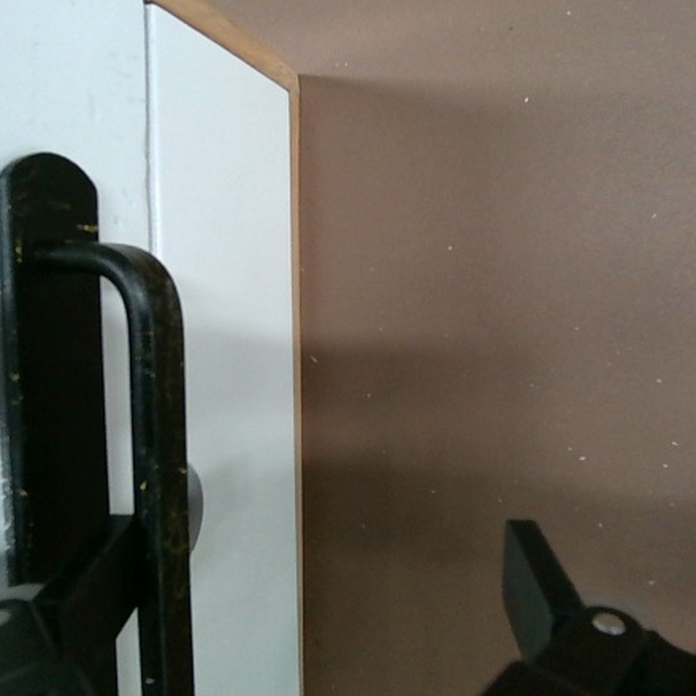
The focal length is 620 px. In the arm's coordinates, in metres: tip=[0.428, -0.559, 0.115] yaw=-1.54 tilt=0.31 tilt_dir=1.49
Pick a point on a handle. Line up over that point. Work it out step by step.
Handle: pixel (160, 409)
Going straight down, the gripper lands at: (423, 441)
Offset right in the picture ≈ -0.025 m
Offset up in the picture ≈ 0.045 m
Picture right, in the arm's axes = (cos(yaw), sin(yaw)) = (cos(-1.54), sin(-1.54)) = (0.031, -1.000)
Picture up, in the arm's axes = (-sin(yaw), cos(yaw)) = (1.000, 0.031)
Move = offset right * picture right + offset up * picture up = -0.025 * (0.031, -1.000) + 0.045 * (1.000, 0.031) = (0.044, 0.026) m
Goal = tip + move = (0.428, -0.559) + (0.044, 0.026) = (0.472, -0.533) m
Distance to move = sqrt(0.044^2 + 0.026^2) = 0.051 m
Lined up before moving (within 0.02 m)? 0.051 >= 0.02, so no
